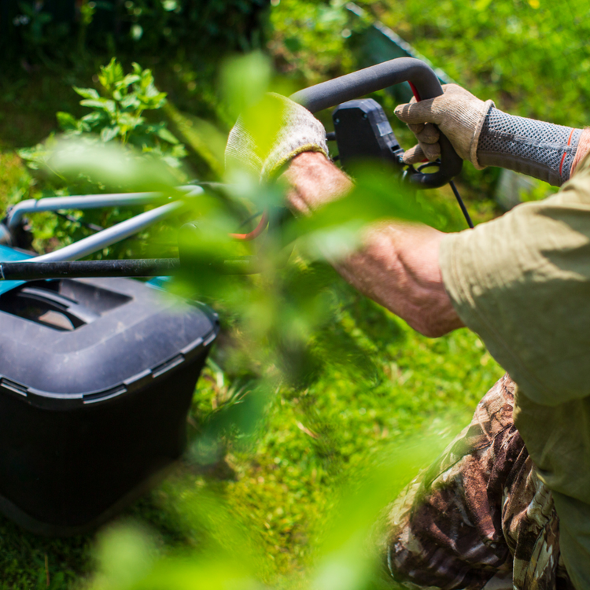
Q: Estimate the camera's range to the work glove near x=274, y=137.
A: 95.0 cm
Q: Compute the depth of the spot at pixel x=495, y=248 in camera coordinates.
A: 103.6 cm
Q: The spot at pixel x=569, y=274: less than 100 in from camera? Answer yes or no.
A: yes
